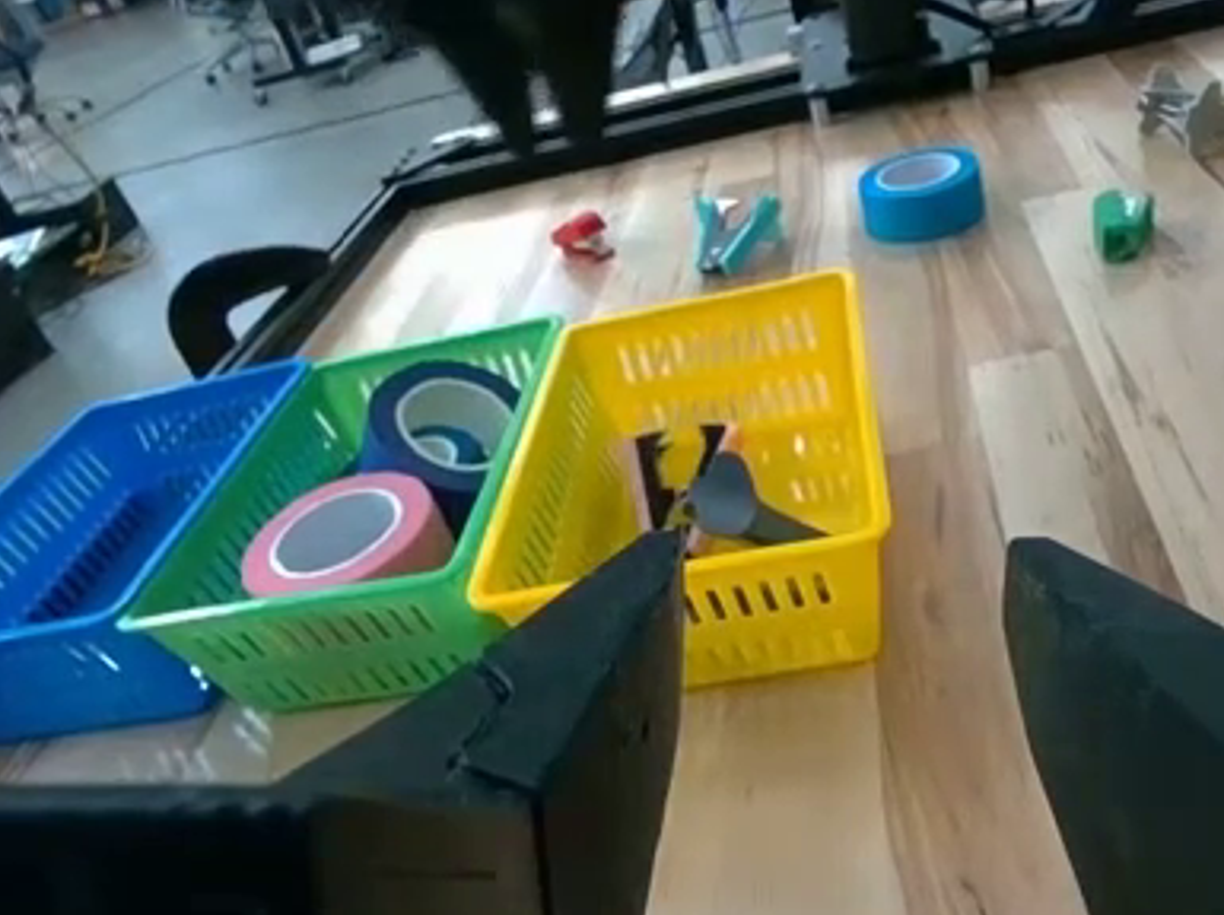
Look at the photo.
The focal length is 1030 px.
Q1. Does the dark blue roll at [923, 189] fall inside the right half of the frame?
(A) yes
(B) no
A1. A

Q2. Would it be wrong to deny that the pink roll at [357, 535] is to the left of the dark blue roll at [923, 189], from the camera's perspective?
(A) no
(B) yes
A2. B

